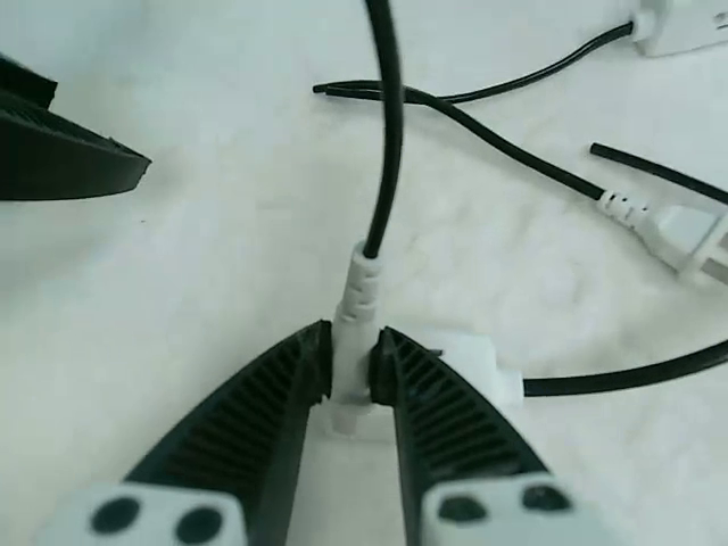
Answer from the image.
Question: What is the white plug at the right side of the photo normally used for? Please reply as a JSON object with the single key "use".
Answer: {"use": "connecting an electrical device or cord to a power outlet"}

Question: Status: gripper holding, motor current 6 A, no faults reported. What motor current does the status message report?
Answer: The reported motor current is 6 A.

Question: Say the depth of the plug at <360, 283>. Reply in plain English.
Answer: Approximately 123 millimetres.

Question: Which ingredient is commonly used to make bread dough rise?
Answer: Yeast

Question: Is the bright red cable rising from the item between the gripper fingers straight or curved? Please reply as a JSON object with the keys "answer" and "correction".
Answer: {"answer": "curved", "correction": "The cable is black, not red."}

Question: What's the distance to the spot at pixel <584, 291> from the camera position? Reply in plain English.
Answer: 166 millimetres or so.

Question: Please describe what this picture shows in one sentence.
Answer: A gripper with dark ridged fingers holds a white cord end over a pale surface on which other black cords with white connectors lie.

